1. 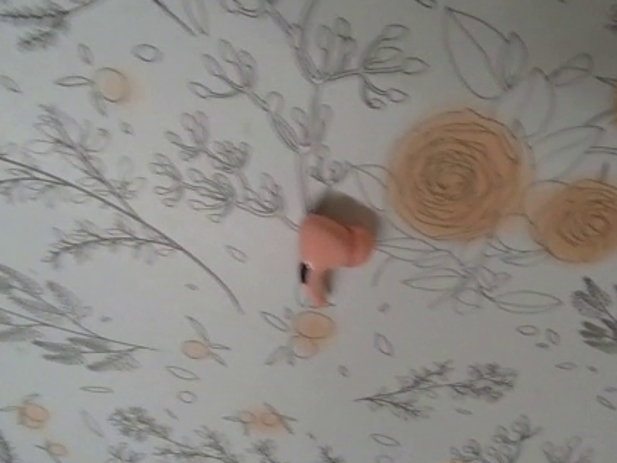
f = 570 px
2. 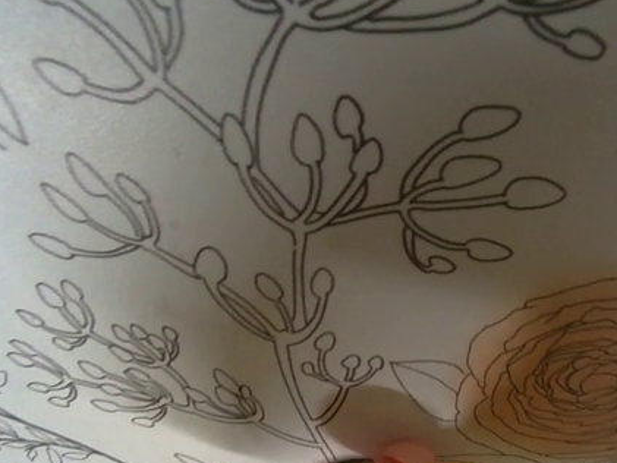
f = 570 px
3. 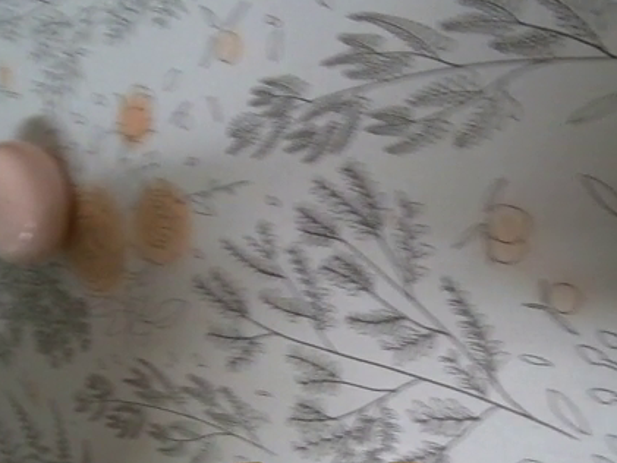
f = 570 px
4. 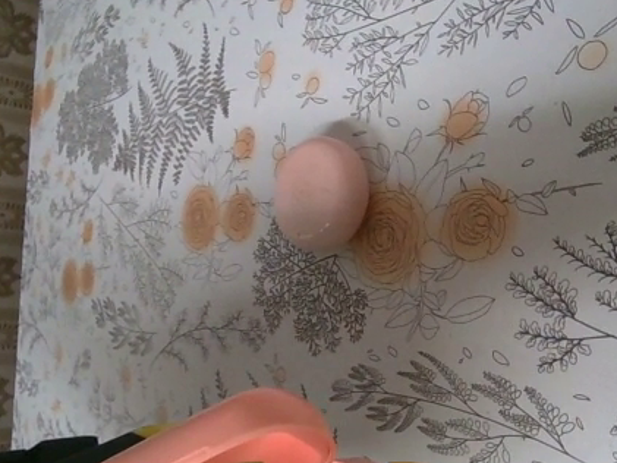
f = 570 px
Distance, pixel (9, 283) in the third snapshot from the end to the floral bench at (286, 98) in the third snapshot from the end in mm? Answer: 47 mm
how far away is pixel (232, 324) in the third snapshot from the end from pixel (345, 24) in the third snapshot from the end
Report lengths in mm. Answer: 42 mm
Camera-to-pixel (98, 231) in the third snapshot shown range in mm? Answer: 222 mm
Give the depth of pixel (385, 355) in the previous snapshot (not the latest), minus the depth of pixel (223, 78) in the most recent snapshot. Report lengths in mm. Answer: -190 mm
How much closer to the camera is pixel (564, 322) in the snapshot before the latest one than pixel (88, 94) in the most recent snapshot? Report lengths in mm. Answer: 376 mm
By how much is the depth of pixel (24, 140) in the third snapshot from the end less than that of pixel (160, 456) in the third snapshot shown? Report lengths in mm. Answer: 150 mm
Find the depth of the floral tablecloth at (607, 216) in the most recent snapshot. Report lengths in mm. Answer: 171 mm
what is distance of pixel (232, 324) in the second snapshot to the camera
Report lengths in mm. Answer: 76 mm
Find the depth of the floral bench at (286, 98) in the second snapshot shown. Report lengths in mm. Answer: 56 mm
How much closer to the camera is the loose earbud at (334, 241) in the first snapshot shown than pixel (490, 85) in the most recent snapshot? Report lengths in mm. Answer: 46 mm
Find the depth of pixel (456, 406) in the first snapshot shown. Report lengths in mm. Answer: 200 mm
